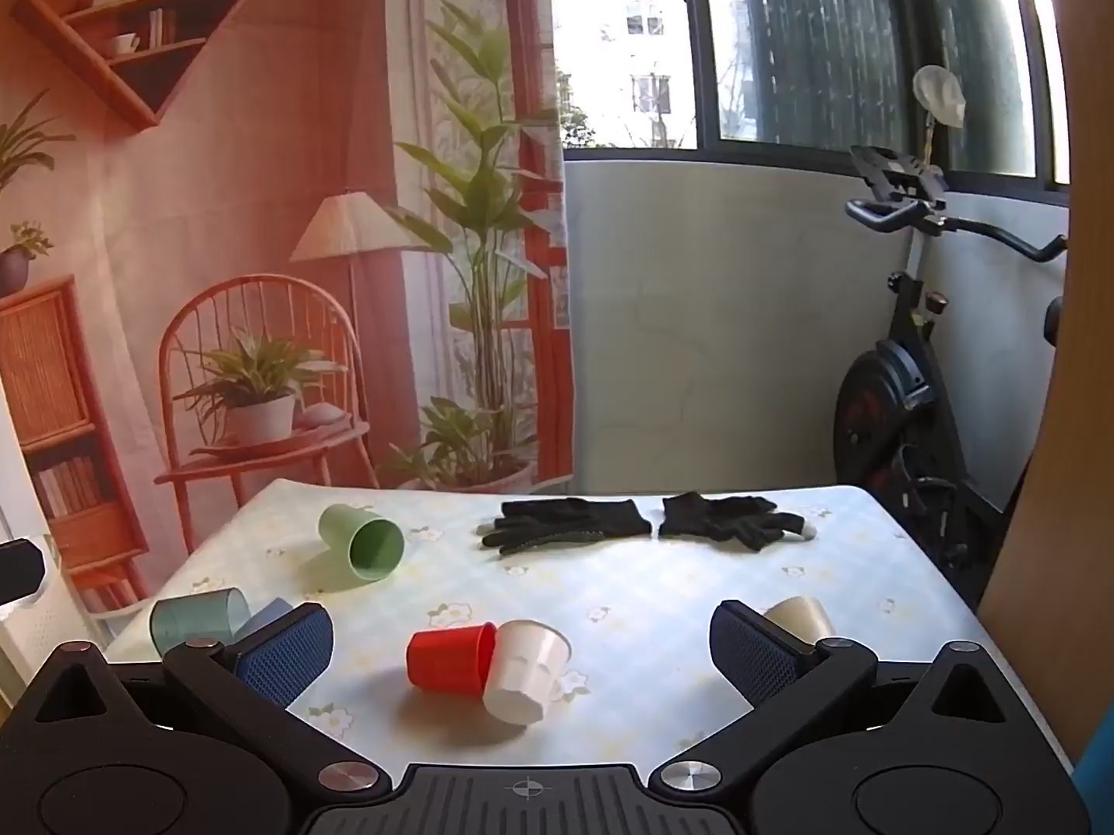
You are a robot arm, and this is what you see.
The white cup at pixel (532, 654) — how wide is it in reality, in cm? Roughly is fine.
5cm

Given the beige cup at pixel (801, 615) and the green cup at pixel (363, 538), return the one farther from the camera.
the green cup

What's the length of the vector from the white cup at pixel (532, 654) to the red cup at pixel (441, 658), in cm? Roughly is fine.
7cm

